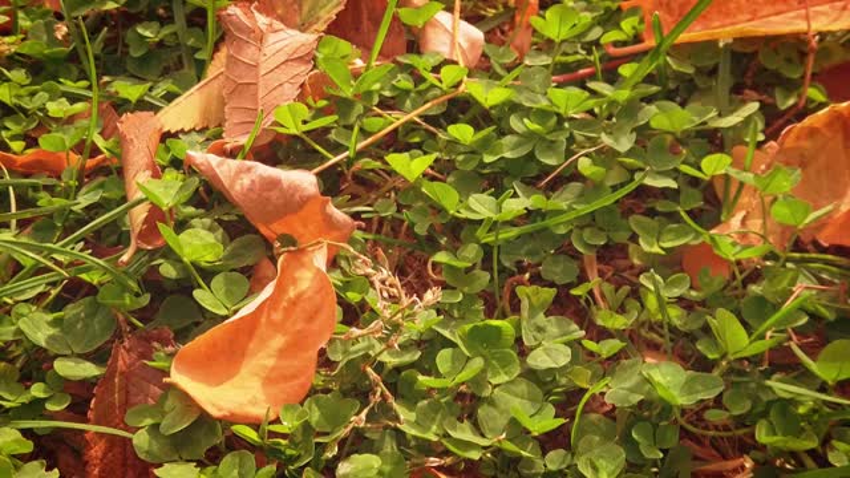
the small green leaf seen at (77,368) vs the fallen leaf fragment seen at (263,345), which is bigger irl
The fallen leaf fragment.

